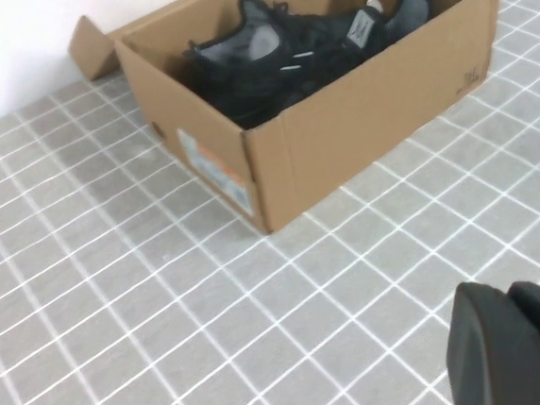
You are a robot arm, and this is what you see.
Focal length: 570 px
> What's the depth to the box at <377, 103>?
51.1 centimetres
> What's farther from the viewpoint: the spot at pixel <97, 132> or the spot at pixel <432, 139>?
The spot at pixel <97, 132>
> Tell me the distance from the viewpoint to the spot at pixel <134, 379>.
44.5 centimetres
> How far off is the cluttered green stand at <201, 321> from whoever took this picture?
Not found
